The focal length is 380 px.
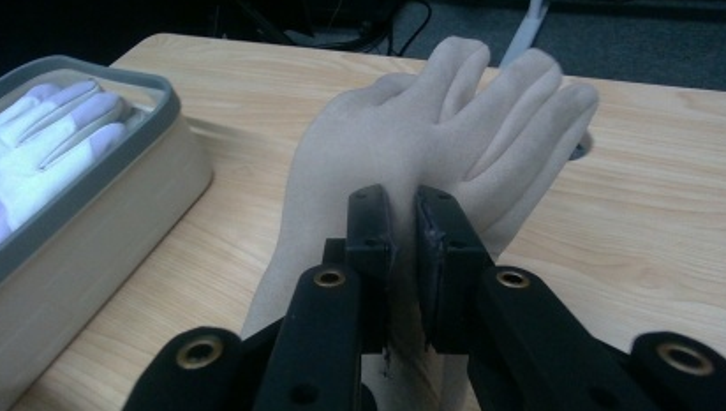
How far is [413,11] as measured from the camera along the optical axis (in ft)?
5.46

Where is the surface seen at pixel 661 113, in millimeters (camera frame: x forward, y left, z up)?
(304, -238, 73)

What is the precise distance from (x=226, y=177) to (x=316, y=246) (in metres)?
0.23

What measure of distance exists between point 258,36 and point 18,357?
134.8 cm

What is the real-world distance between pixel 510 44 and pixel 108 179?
1415 millimetres

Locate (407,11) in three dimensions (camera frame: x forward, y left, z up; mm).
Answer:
(1672, -197, 852)

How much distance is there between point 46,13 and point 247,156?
0.90 metres

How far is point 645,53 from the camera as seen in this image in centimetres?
123.4

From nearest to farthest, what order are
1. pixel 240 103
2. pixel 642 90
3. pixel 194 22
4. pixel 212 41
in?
pixel 642 90 → pixel 240 103 → pixel 212 41 → pixel 194 22

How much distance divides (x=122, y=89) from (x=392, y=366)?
336 mm

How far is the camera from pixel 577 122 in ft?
0.53

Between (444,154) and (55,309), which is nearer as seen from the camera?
(444,154)

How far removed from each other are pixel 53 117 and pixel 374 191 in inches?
12.19

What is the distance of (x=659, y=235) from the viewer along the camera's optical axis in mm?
242

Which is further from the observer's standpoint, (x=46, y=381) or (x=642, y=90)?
(x=642, y=90)

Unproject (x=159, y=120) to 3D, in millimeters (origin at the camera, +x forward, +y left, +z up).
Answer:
(261, 140, 58)

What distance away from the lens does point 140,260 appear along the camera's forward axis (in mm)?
286

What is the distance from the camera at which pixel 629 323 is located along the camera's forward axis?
0.700ft

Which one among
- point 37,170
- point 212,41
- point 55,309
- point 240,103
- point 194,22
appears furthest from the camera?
point 194,22

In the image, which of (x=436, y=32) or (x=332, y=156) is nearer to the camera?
(x=332, y=156)

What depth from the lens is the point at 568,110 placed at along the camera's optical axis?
0.510ft

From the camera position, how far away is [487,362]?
0.07 metres

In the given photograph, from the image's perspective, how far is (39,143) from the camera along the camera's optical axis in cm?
27.0
